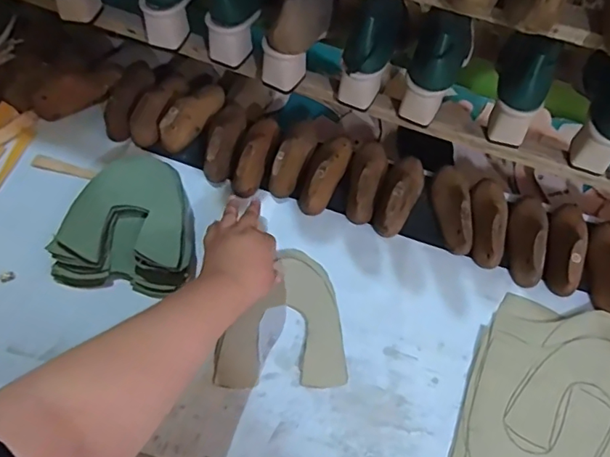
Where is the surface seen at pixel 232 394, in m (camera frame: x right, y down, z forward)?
(-0.087, 0.199, 0.612)

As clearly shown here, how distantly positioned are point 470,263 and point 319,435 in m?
0.303

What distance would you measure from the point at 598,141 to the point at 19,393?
2.084 feet

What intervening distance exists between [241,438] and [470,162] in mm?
625

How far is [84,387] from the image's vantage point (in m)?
0.387

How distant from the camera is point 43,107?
0.785 meters

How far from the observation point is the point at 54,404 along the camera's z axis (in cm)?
37.0

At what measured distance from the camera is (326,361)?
0.623m

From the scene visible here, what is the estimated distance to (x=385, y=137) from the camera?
94.7cm

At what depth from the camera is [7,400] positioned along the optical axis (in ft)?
1.187

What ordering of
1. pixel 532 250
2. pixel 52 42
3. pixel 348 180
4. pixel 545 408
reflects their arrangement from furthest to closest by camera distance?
pixel 52 42
pixel 348 180
pixel 532 250
pixel 545 408

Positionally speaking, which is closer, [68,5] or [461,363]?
[461,363]

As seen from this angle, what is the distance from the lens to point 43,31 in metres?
0.967

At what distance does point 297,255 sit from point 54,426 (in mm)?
374

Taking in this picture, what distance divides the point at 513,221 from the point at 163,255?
1.546 ft

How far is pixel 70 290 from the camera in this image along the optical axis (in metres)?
0.668

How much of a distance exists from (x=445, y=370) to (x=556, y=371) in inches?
5.27

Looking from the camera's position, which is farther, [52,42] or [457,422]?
[52,42]

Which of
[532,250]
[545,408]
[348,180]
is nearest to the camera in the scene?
[545,408]

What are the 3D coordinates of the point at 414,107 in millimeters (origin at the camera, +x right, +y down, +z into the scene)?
(141, -155, 644)

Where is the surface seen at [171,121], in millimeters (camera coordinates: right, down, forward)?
(-190, -154, 737)

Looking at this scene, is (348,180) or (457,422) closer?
(457,422)

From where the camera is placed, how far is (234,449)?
579 millimetres
